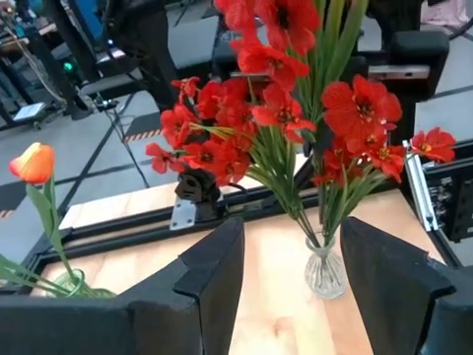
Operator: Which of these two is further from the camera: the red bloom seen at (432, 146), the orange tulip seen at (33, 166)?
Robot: the orange tulip
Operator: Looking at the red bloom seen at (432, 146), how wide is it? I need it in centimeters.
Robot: 3.5 cm
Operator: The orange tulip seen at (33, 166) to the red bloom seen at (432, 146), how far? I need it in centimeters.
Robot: 38.3 cm
